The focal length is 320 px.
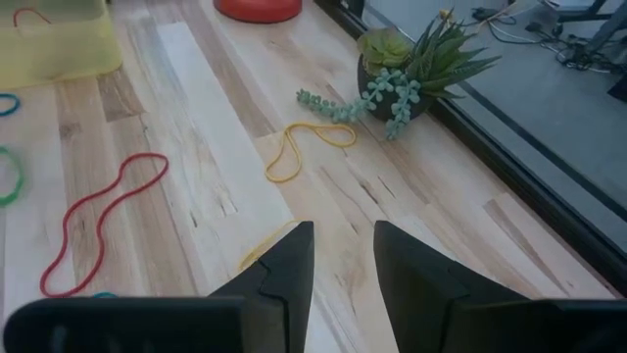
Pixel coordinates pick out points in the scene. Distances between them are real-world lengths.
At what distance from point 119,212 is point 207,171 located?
84 millimetres

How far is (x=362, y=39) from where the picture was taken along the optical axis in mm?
354

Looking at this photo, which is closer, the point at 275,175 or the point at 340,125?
the point at 275,175

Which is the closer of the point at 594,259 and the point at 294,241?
the point at 294,241

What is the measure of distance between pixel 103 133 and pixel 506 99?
7.041 feet

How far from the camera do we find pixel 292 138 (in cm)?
35.3

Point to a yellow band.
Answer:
[298,154]

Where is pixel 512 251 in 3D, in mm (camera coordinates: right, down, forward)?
(184, 68, 295)

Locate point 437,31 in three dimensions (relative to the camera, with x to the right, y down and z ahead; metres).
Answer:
(0.121, -0.145, 0.314)

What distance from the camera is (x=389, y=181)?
0.331m

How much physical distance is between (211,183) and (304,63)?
0.232m

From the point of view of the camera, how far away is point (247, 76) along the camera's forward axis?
41.3 cm

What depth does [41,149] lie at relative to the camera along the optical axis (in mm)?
309

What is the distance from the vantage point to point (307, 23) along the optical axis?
51.6 cm

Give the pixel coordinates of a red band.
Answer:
(28,15)

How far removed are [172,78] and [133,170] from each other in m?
0.147

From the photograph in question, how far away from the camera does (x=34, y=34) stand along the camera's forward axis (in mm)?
323

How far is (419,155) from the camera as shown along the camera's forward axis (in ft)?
1.176
